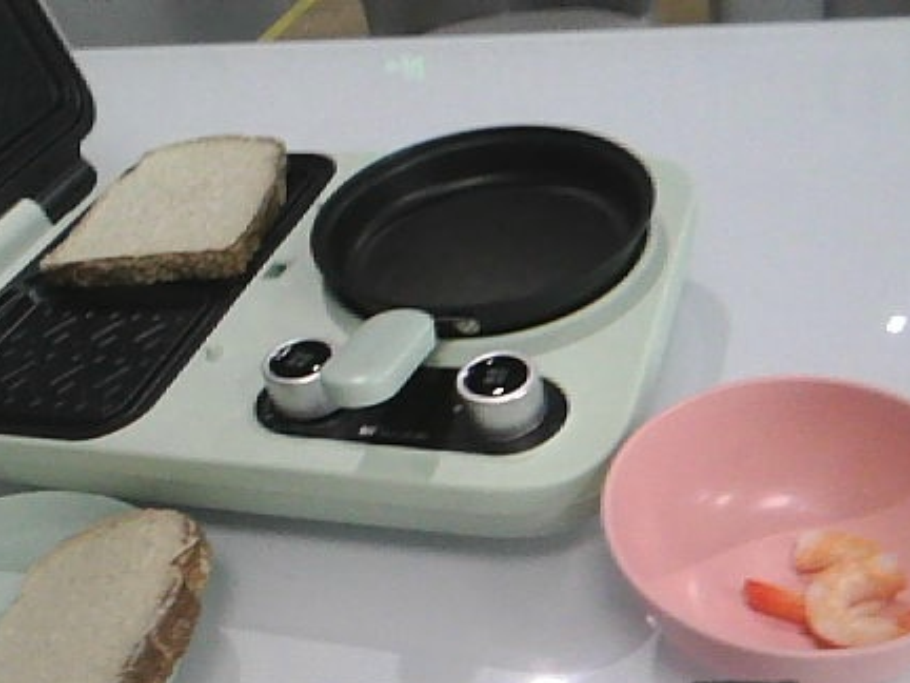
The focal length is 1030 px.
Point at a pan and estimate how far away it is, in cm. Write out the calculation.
Position in the image: (496, 230)
Edges: (319, 265), (654, 198)
Size in pixels = sqrt((654 - 319)**2 + (265 - 198)**2) = 342 px
Physical size ~ 15.7 cm
Distance from the camera = focal length * physical size / size in pixels = 1030 * 15.7 / 342 = 47.3 cm
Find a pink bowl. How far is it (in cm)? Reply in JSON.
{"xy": [759, 462], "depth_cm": 40.4}
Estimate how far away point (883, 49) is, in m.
0.719
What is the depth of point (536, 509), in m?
0.387
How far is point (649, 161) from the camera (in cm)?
53.4
